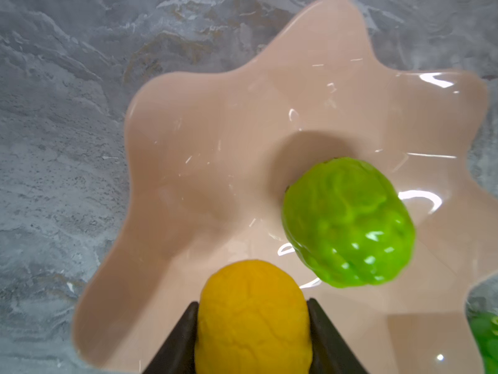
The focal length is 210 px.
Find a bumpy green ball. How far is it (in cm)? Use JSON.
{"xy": [348, 226], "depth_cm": 10.1}
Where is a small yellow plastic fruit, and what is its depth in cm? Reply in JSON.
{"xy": [252, 338], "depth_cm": 6.6}
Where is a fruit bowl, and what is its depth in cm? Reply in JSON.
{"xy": [225, 135], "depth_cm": 11.7}
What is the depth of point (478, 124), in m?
0.126
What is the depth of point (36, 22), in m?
0.132
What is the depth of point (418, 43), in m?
0.187
